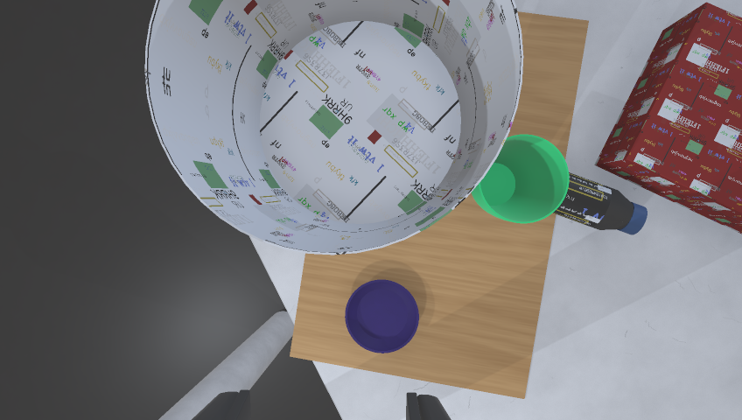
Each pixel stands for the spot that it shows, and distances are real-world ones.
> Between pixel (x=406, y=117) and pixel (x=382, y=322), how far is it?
around 8.6 inches
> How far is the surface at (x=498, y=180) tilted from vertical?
around 90 degrees
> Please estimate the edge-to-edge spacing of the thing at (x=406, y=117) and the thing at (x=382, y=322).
around 2.2 inches
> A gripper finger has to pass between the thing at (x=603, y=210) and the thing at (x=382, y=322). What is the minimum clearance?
around 6.0 inches
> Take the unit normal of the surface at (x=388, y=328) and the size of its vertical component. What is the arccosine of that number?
around 0 degrees
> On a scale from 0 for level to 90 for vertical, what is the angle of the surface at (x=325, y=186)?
around 0 degrees
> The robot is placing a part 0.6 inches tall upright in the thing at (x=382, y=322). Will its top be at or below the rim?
no
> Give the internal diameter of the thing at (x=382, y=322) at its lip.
around 2.8 inches
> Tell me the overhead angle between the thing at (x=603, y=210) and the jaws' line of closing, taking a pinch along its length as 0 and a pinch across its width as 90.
around 20 degrees
